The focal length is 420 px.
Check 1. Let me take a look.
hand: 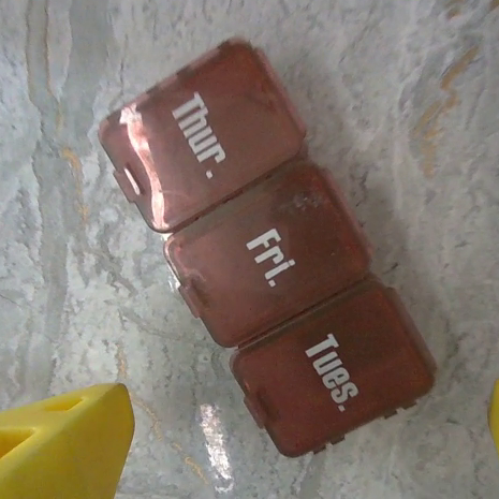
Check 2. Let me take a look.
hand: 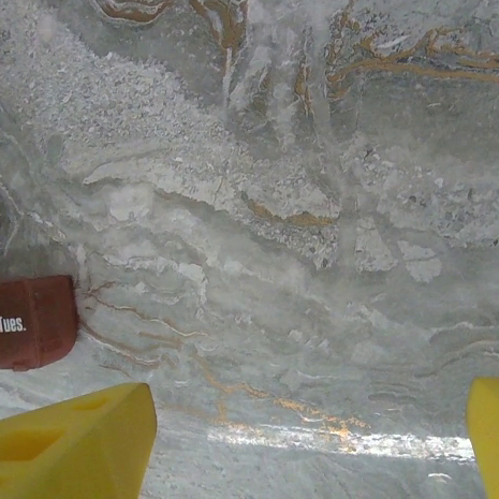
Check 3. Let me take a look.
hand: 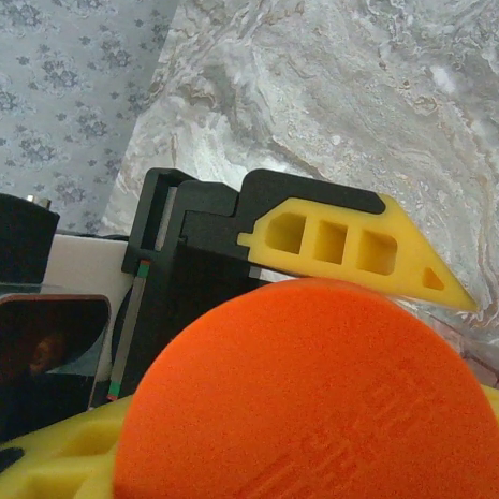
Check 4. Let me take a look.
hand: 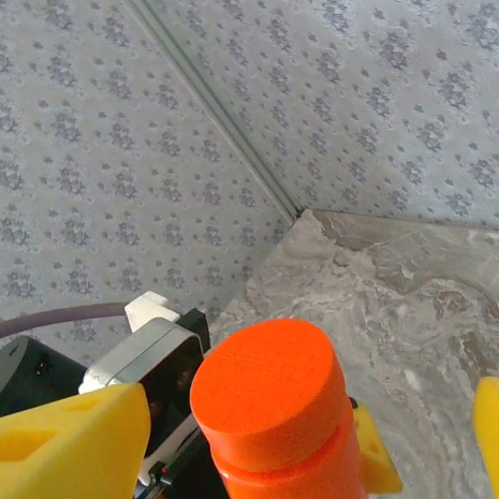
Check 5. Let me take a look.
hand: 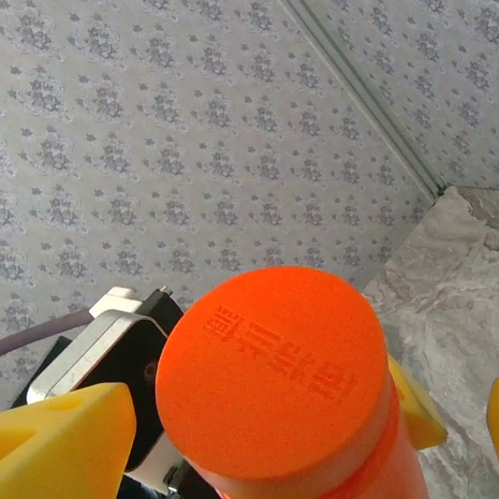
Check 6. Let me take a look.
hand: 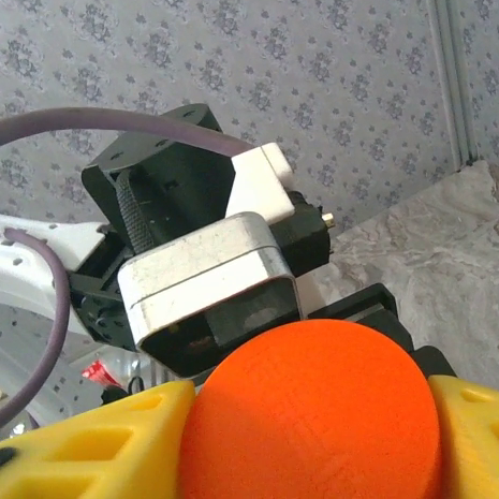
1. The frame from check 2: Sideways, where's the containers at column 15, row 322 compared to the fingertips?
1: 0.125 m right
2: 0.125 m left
2
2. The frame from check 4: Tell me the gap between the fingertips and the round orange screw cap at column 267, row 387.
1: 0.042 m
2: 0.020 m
1
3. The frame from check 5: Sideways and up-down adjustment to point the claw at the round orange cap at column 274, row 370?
0.007 m left / 0.013 m up
